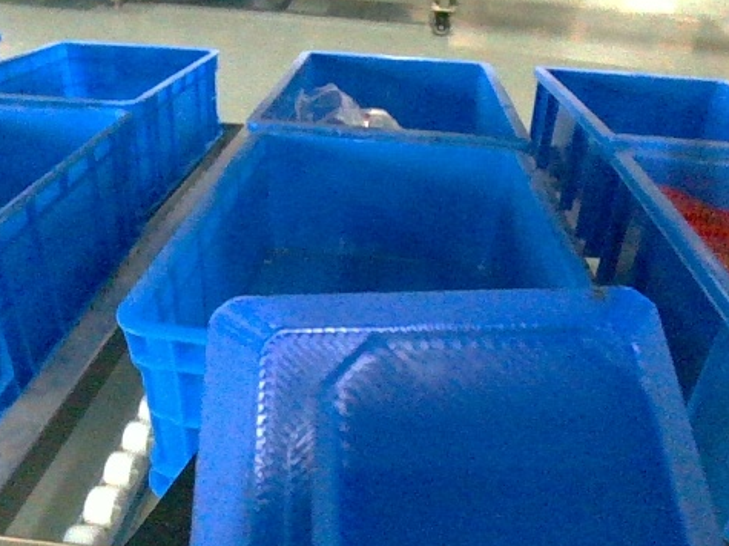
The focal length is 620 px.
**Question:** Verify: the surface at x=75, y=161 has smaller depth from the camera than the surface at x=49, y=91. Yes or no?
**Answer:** Yes

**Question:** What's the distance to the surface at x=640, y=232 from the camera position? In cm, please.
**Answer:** 66.4 centimetres

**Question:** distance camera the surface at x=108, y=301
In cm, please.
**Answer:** 67.6 centimetres

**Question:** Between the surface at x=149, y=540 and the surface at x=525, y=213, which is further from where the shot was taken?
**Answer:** The surface at x=525, y=213

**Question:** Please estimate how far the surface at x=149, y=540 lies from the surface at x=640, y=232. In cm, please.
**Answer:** 67.9 centimetres

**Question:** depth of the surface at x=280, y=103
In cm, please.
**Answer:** 89.5 centimetres

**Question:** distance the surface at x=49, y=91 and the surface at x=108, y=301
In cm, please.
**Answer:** 67.2 centimetres

